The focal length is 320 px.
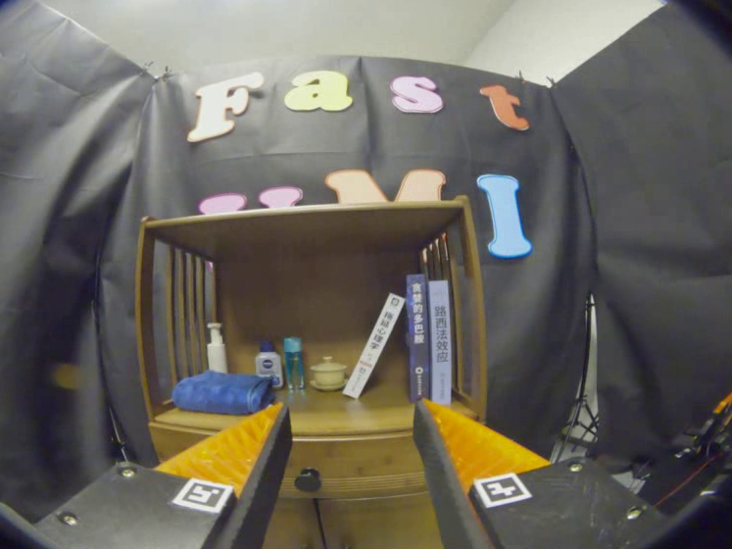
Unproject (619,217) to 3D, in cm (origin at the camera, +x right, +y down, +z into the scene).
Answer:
(92.8, -24.8, 88.2)

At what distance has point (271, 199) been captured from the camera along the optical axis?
34.95 inches

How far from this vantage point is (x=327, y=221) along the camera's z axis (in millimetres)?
539

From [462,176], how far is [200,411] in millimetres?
1002

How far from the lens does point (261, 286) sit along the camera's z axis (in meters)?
0.78

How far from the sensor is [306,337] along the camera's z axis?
0.76 metres

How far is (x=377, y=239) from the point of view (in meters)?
0.68

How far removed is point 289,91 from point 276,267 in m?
0.76

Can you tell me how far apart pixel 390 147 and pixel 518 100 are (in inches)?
27.80

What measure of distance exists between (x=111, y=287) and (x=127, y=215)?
0.26m

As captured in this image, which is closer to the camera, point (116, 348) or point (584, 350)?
point (116, 348)

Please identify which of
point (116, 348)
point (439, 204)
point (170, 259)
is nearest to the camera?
point (439, 204)

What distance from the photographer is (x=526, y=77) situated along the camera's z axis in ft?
3.87

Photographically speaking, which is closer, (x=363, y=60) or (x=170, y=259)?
(x=170, y=259)

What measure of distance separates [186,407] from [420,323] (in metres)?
0.46

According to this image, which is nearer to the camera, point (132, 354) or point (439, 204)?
point (439, 204)

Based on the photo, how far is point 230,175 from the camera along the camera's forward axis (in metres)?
0.89

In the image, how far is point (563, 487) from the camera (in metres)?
0.05

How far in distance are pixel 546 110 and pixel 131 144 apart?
1661mm

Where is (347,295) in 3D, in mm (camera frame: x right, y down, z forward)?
(-46, 60, 790)

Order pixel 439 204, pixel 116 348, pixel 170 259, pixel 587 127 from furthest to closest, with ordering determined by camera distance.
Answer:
pixel 587 127 > pixel 116 348 > pixel 170 259 > pixel 439 204

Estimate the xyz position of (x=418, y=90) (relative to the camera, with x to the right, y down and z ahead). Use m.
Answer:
(0.205, -0.796, 1.013)

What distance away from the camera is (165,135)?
88.1 cm
